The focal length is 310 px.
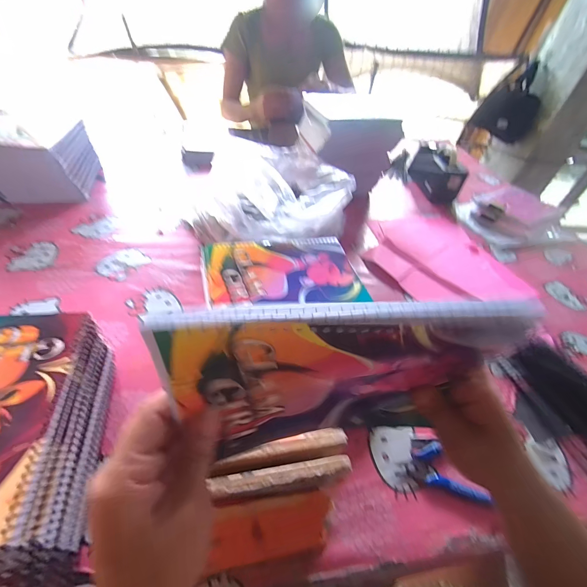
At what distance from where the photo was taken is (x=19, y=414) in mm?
249

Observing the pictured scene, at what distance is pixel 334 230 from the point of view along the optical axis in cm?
60.7

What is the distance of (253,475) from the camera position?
0.807 feet

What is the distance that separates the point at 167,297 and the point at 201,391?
37.4 centimetres

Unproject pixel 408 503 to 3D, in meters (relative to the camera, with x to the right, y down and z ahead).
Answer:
(0.127, 0.231, 0.339)

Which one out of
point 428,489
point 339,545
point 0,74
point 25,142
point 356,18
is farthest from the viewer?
point 356,18

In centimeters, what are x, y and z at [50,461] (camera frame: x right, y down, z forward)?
(-19.0, 13.1, 23.9)

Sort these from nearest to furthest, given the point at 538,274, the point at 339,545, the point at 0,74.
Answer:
the point at 339,545 → the point at 538,274 → the point at 0,74

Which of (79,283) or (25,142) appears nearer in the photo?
(79,283)

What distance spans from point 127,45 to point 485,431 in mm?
1887

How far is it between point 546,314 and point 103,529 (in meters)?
0.74

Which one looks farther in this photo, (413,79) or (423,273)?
(413,79)

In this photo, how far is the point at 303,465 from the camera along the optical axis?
0.838 ft

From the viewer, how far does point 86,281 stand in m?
0.52

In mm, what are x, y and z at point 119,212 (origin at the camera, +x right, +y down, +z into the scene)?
(-382, -179, 674)

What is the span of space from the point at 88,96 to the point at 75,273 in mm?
1439

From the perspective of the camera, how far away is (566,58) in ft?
5.08

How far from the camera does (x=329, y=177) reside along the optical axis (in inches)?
23.85

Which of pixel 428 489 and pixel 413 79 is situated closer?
pixel 428 489

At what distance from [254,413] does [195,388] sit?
2.06 inches

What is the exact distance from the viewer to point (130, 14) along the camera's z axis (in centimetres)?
131.8

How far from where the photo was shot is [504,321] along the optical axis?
0.16 m

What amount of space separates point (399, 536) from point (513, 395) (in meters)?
0.27
